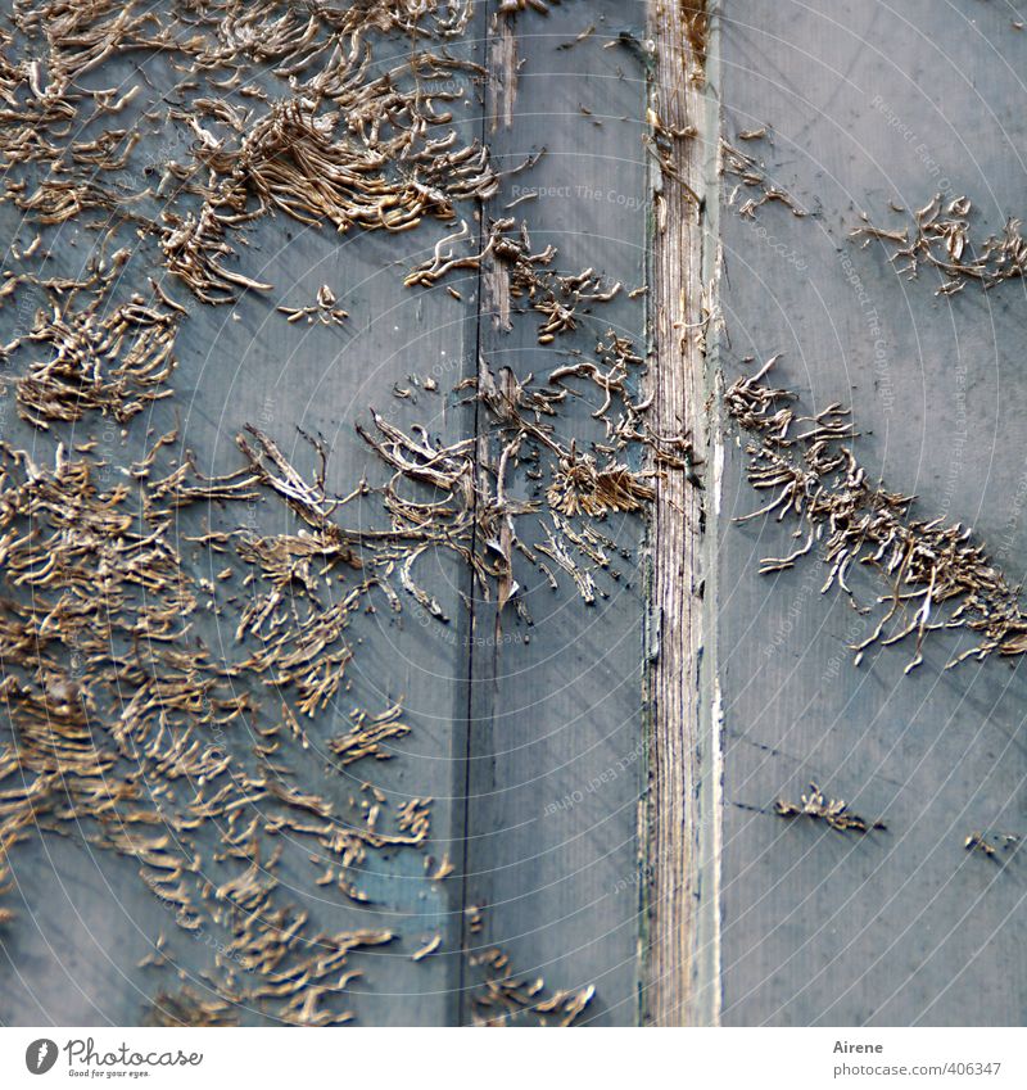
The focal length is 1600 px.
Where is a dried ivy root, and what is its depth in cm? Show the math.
Pixel: (826, 812)
Edge pixels: (777, 800), (886, 827)
Apparent size = sqrt((886 - 777)^2 + (827 - 800)^2) = 112 px
Physical size ≈ 4.0 cm
Distance = focal length * physical size / apparent size = 1600 * 4.0 / 112 = 57.1 cm
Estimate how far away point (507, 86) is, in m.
0.593
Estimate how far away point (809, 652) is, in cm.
57.7
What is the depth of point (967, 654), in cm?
57.6
